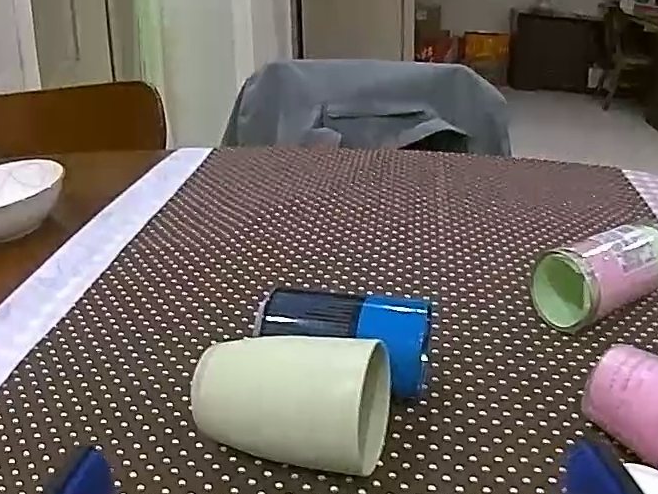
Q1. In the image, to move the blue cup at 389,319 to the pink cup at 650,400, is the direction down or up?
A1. down

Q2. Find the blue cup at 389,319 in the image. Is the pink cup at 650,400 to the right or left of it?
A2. right

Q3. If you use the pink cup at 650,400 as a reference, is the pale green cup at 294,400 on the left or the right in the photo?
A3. left

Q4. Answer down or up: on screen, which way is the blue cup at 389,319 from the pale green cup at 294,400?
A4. up

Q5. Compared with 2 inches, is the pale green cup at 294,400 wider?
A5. Yes

